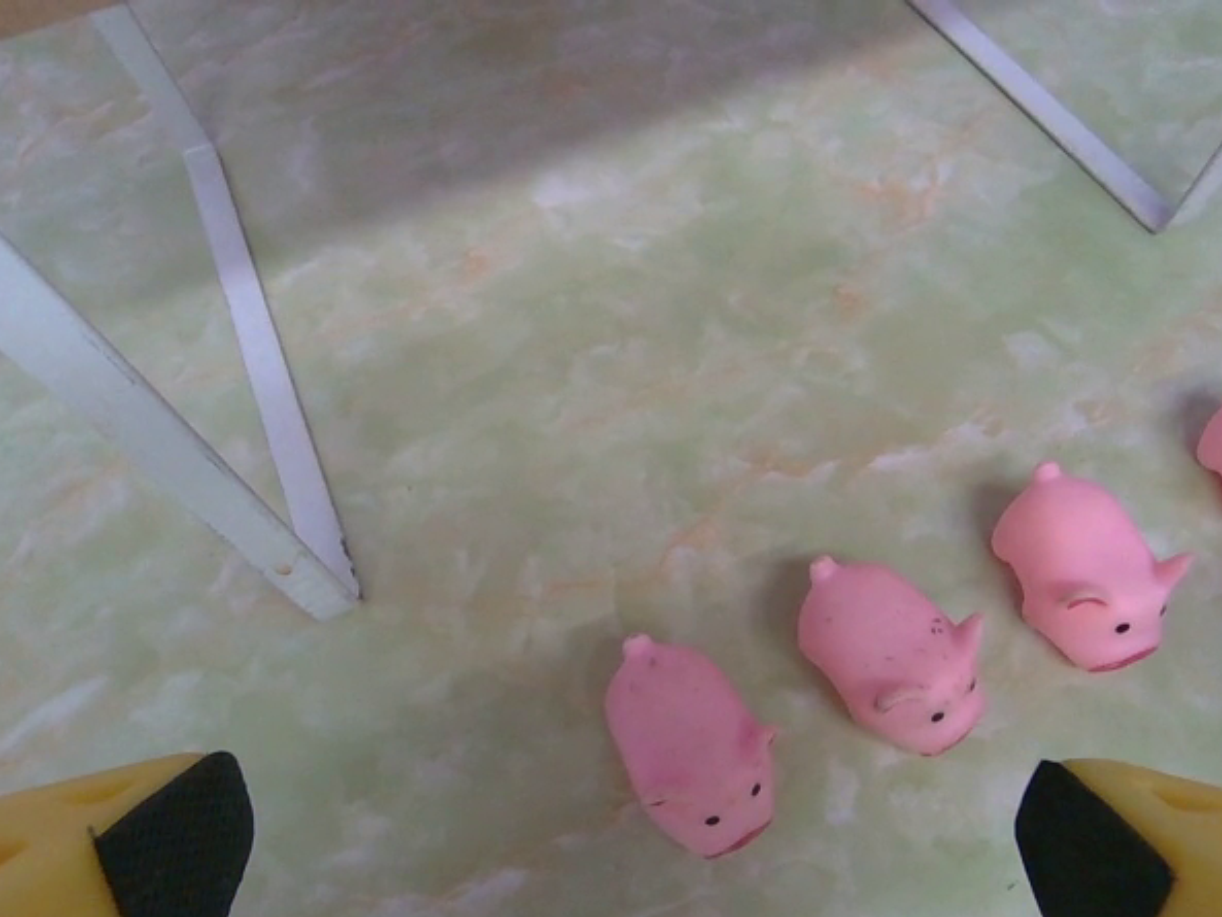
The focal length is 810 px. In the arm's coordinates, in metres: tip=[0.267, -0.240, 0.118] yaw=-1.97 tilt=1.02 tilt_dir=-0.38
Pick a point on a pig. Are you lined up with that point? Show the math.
Pig: pixel (689, 746)
Where the gripper would land, going straight down: (651, 845)
Error right in the picture: about 0.008 m
Error up in the picture: about 0.016 m
Picture right, in the arm's axes = (cos(yaw), sin(yaw)) = (cos(-1.97), sin(-1.97)) = (-0.389, -0.921)
Picture up, in the arm's axes = (-sin(yaw), cos(yaw)) = (0.921, -0.389)
Move = error right * picture right + error up * picture up = 0.008 * (-0.389, -0.921) + 0.016 * (0.921, -0.389) = (0.012, -0.014) m
New position = tip + move = (0.267, -0.240) + (0.012, -0.014) = (0.279, -0.254) m
Length of the move = sqrt(0.012^2 + (-0.014)^2) = 0.018 m
Lined up (within 0.02 m)? 0.018 < 0.02, so yes
